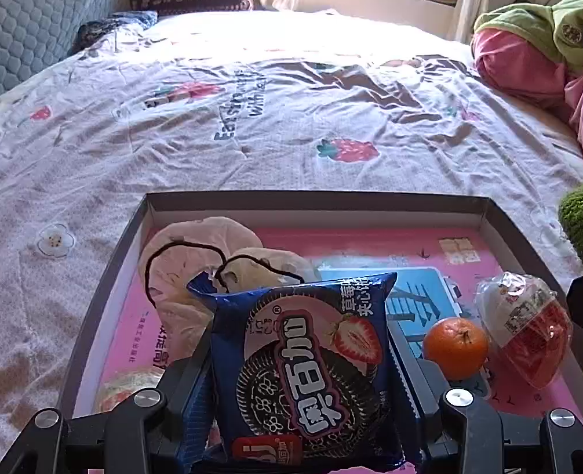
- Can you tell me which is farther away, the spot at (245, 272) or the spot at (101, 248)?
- the spot at (101, 248)
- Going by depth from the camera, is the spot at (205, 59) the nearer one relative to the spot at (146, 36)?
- yep
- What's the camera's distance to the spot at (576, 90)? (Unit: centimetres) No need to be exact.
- 54 cm
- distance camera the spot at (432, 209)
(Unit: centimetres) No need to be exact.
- 29 cm
